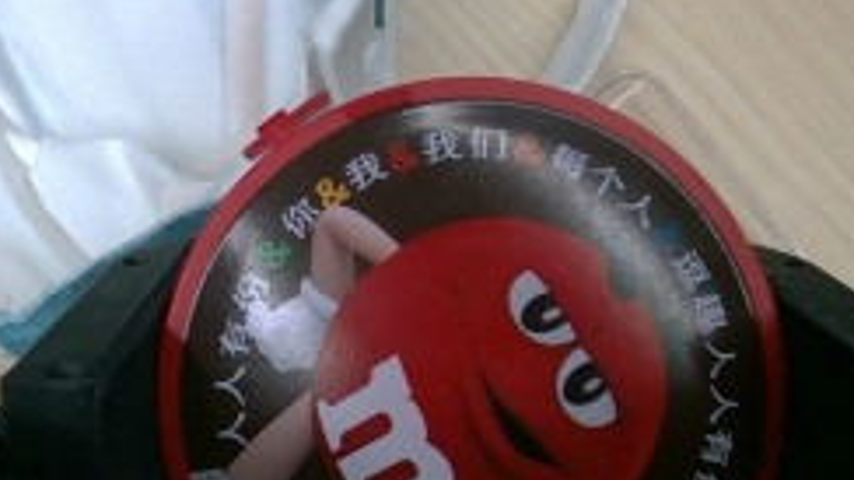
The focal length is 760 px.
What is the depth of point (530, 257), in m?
0.075
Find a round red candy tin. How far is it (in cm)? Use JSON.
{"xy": [474, 387], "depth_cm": 7.5}
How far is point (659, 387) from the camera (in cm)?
7.6
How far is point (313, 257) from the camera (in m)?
0.075
